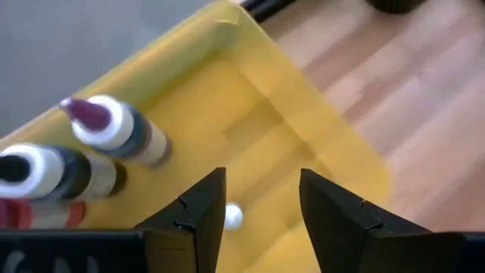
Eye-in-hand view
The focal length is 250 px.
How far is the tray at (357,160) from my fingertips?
0.156 metres

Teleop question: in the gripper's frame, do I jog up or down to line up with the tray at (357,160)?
down

